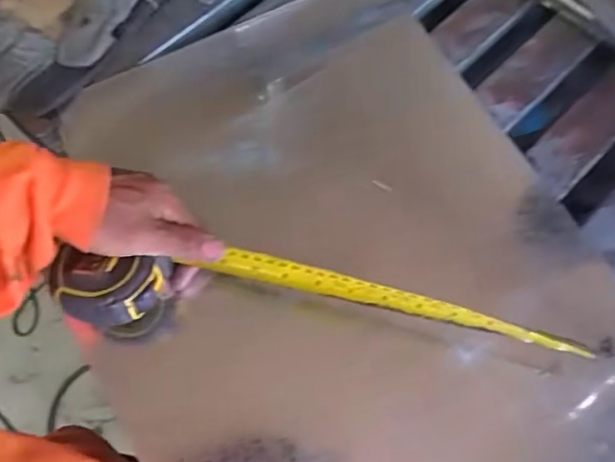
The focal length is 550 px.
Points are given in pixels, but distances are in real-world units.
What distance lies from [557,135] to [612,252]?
4.60 inches

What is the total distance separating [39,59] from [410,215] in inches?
15.10

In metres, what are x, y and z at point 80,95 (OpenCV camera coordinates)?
(-0.216, -0.128, 0.526)

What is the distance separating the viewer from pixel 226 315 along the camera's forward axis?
1.322 m

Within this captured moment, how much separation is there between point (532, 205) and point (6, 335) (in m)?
1.284

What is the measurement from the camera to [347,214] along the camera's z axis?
1.657ft

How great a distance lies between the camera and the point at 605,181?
1.582ft

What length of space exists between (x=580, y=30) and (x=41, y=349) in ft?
4.208

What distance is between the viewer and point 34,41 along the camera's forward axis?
540 millimetres

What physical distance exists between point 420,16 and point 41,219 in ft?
1.383

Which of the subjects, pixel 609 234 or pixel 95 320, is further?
pixel 609 234

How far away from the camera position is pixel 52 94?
520 mm

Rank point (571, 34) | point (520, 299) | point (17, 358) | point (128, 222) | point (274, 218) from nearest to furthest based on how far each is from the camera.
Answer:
point (128, 222)
point (520, 299)
point (274, 218)
point (571, 34)
point (17, 358)

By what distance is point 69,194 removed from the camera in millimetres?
373

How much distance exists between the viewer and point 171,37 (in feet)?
1.830

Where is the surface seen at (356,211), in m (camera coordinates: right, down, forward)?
(0.045, -0.018, 0.504)

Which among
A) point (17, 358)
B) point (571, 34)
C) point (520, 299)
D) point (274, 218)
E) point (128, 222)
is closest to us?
point (128, 222)

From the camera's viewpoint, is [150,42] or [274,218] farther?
[150,42]

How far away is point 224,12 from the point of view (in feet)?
1.919

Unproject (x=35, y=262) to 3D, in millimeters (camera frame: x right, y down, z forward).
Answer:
(-191, 22, 388)

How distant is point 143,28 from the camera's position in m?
0.567

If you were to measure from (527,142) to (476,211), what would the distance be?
0.083m
